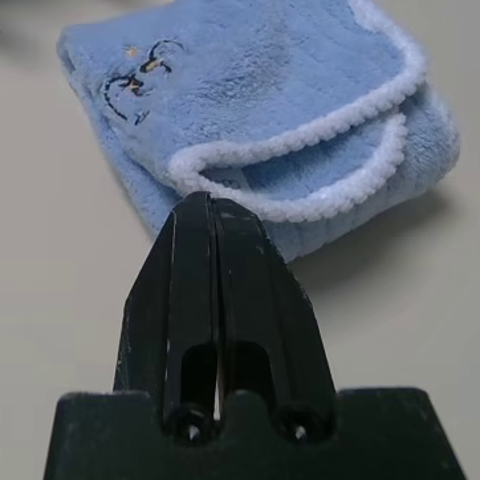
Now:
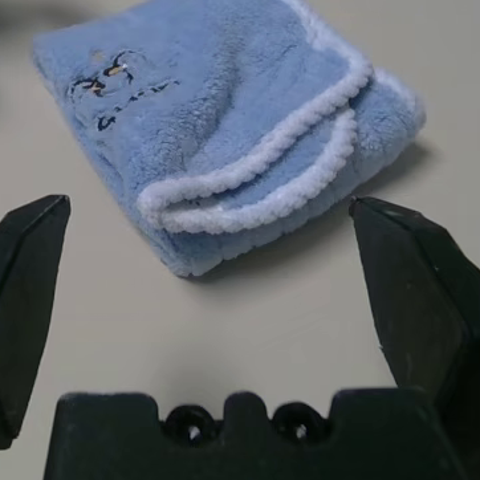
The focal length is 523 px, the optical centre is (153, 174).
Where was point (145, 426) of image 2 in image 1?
on the gripper
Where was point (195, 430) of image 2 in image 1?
on the gripper
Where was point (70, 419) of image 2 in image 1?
on the gripper
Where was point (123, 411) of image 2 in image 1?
on the gripper
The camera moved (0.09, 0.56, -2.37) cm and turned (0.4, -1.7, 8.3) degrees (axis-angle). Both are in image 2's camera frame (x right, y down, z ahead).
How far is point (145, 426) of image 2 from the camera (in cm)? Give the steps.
Same point in image 1: it moves with the camera, so can't triangulate
Depth ≈ 6.2 cm
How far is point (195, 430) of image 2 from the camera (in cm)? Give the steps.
Same point in image 1: it moves with the camera, so can't triangulate
Depth ≈ 6.7 cm
